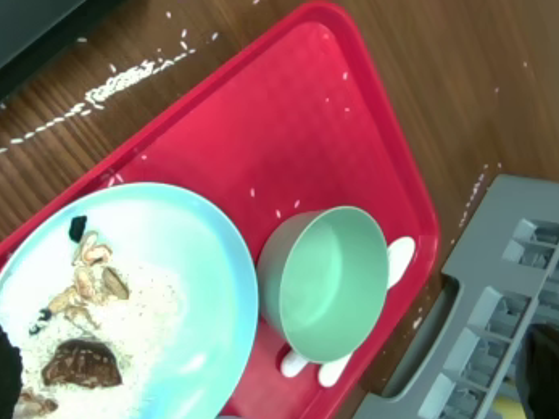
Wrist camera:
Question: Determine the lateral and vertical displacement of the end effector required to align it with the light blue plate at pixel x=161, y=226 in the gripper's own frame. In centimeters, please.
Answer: Move the gripper 6.8 centimeters to the left and 11.3 centimeters down.

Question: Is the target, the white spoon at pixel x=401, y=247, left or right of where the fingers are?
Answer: Right.

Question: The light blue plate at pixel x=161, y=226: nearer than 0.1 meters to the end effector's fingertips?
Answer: No

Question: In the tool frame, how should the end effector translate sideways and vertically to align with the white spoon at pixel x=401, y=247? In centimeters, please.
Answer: In the gripper's frame, pointing the fingers straight at the white spoon at pixel x=401, y=247 calls for a shift of 12.8 centimeters to the right and 21.7 centimeters down.

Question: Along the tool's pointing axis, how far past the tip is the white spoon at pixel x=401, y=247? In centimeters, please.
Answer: About 34.3 centimeters, forward only.

